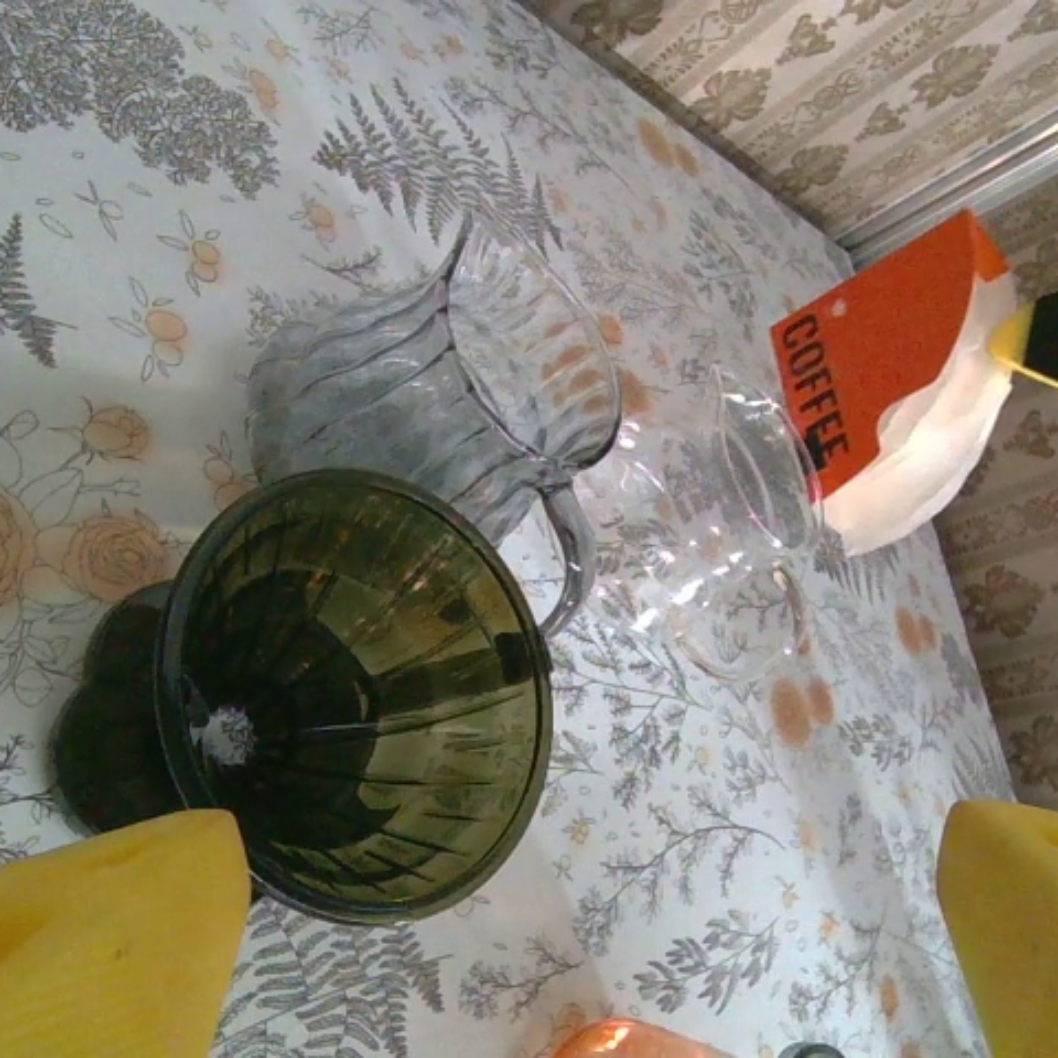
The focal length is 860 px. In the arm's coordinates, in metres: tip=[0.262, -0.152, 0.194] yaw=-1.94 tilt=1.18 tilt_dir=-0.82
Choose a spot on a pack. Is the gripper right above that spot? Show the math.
Pack: at (891, 386)
Where the gripper would land: (39, 945)
Gap right in the image ≈ 0.305 m
Gap up in the image ≈ 0.283 m
Image right, in the arm's axes = (cos(yaw), sin(yaw)) = (cos(-1.94), sin(-1.94)) = (-0.361, -0.933)
Image up, in the arm's axes = (-sin(yaw), cos(yaw)) = (0.933, -0.361)
Move = gap right · image right + gap up · image up = 0.305 · (-0.361, -0.933) + 0.283 · (0.933, -0.361) = (0.154, -0.387) m
New position = tip + move = (0.262, -0.152) + (0.154, -0.387) = (0.416, -0.539) m
Length of the move = √(0.154² + (-0.387)²) = 0.417 m
Lined up (within 0.02 m)? 0.417 ≥ 0.02, so no
